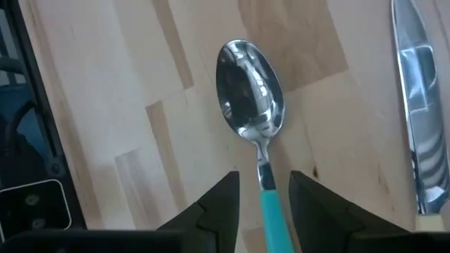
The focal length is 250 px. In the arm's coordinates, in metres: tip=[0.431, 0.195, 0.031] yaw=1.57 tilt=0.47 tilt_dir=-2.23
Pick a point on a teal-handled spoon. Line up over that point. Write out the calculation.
Teal-handled spoon: at (251, 99)
Where the gripper would land: (285, 164)
Offset right in the image ≈ -0.016 m
Offset up in the image ≈ 0.037 m
Image right, in the arm's axes = (cos(yaw), sin(yaw)) = (cos(1.57), sin(1.57)) = (0.001, 1.000)
Image up, in the arm's axes = (-sin(yaw), cos(yaw)) = (-1.000, 0.001)
Move = offset right · image right + offset up · image up = -0.016 · (0.001, 1.000) + 0.037 · (-1.000, 0.001) = (-0.037, -0.016) m
Goal = tip + move = (0.431, 0.195) + (-0.037, -0.016) = (0.394, 0.179) m
Distance to move = √((-0.037)² + (-0.016)²) = 0.040 m
Already lined up (within 0.02 m)? 0.040 ≥ 0.02, so no
